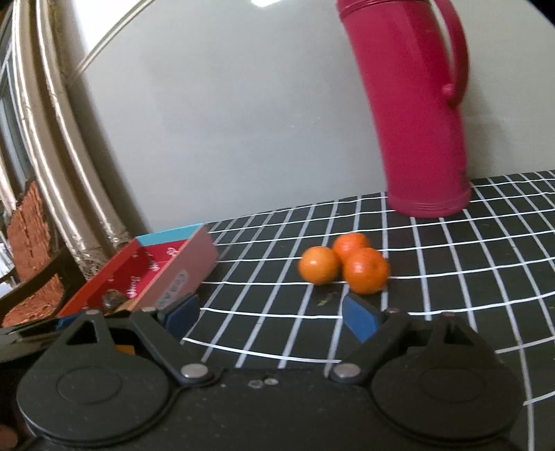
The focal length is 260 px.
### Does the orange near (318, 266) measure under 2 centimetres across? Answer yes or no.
no

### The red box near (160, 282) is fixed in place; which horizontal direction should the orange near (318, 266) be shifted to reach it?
left

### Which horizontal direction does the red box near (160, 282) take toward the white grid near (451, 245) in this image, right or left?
right

